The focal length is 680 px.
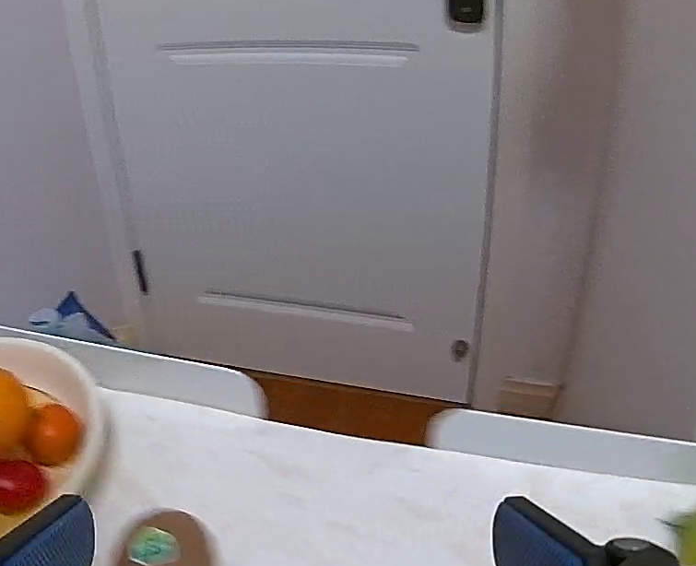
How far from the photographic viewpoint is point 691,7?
52.6cm

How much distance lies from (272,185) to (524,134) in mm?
499

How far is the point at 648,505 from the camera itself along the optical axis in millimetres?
348

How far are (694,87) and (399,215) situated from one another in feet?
2.662

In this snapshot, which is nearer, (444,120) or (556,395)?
(444,120)

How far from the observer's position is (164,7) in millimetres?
1199

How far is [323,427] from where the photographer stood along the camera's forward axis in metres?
1.486

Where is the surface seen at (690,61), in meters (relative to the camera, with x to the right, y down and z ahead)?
(0.310, -0.203, 0.543)

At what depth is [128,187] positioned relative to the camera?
143.9 centimetres

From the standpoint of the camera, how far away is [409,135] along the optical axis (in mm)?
1219

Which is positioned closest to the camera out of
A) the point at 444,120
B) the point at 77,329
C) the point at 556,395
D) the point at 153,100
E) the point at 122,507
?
the point at 122,507

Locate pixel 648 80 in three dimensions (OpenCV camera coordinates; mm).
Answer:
(363, -247, 749)

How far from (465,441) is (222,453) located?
142mm

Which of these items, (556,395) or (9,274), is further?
(556,395)

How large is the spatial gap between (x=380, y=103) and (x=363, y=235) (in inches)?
10.81

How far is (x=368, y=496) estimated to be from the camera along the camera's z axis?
1.193 ft

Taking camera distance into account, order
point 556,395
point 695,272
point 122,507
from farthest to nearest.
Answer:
point 556,395 > point 695,272 > point 122,507

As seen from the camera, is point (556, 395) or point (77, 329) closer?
point (77, 329)

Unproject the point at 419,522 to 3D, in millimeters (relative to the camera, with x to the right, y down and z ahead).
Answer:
(40, 126, 348)

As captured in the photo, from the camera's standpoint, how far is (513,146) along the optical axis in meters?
1.178

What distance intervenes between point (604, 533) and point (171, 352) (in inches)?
57.53

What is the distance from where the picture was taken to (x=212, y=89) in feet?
4.166

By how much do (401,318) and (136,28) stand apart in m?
0.798
